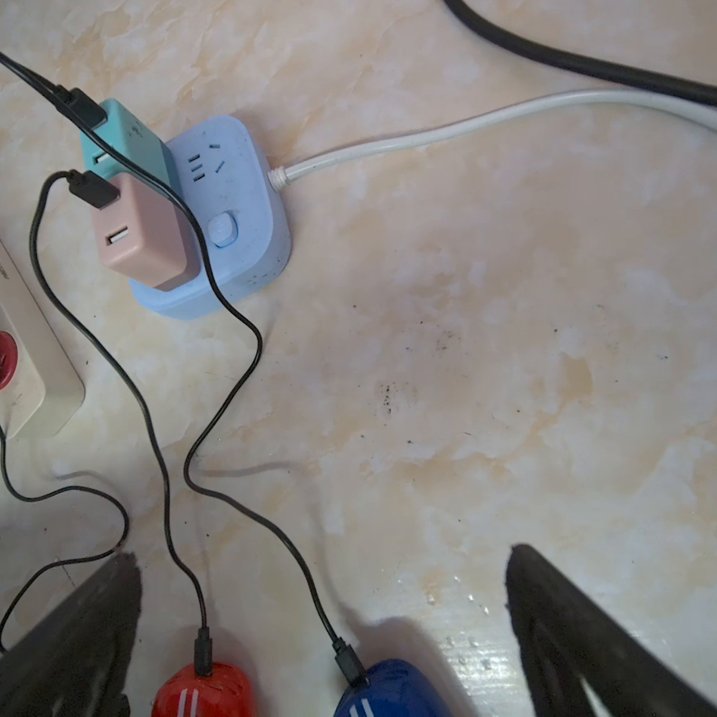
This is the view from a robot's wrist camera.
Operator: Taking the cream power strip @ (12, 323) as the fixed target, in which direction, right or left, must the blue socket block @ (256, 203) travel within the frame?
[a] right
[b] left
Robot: [b] left
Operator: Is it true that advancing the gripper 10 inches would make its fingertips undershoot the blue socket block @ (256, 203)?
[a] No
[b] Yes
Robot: [a] No
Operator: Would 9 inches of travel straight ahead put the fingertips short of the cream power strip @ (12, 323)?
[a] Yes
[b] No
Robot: [b] No
